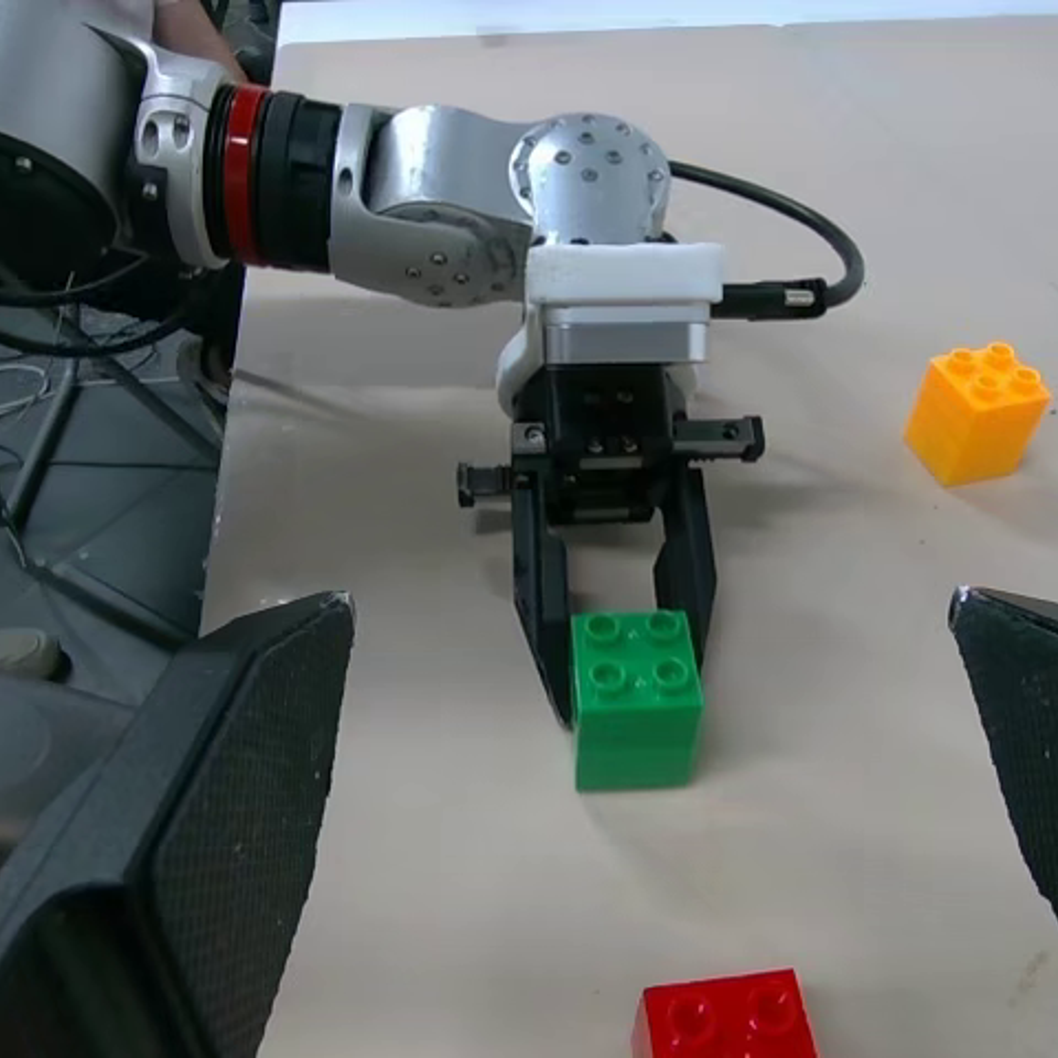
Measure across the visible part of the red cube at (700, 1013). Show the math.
Physical size ≈ 3.2 cm
Edge pixels: (638, 1013), (805, 1013)
Size in pixels = 805 - 638 = 167 px
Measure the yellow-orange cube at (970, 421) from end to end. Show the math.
Physical size ≈ 5.6 cm
Edge pixels: (940, 482), (1009, 344)
Size in pixels = sqrt((1009 - 940)^2 + (482 - 344)^2) = 154 px
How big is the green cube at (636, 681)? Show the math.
Physical size ≈ 4.7 cm
Edge pixels: (634, 614), (641, 788)
Size in pixels = sqrt((641 - 634)^2 + (788 - 614)^2) = 174 px
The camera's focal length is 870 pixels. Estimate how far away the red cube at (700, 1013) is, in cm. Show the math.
Depth = focal length * physical size / size in pixels = 870 * 3.2 / 167 = 16.7 cm
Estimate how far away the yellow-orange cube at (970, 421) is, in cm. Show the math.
Depth = focal length * physical size / size in pixels = 870 * 5.6 / 154 = 31.6 cm
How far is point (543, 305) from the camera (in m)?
0.211
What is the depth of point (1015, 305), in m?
0.404
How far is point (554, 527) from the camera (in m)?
0.299
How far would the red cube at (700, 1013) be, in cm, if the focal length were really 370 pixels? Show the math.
Depth = focal length * physical size / size in pixels = 370 * 3.2 / 167 = 7.1 cm
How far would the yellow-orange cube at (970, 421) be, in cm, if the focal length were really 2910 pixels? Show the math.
Depth = focal length * physical size / size in pixels = 2910 * 5.6 / 154 = 105.8 cm
